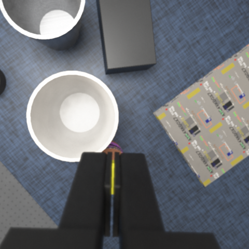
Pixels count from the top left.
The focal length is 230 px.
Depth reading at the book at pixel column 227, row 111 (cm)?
31.6
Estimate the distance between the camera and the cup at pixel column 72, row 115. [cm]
29.6
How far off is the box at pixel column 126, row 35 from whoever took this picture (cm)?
25.1
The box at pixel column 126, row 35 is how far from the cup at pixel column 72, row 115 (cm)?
12.1
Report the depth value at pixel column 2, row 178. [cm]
115.6
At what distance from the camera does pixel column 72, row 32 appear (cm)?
21.8
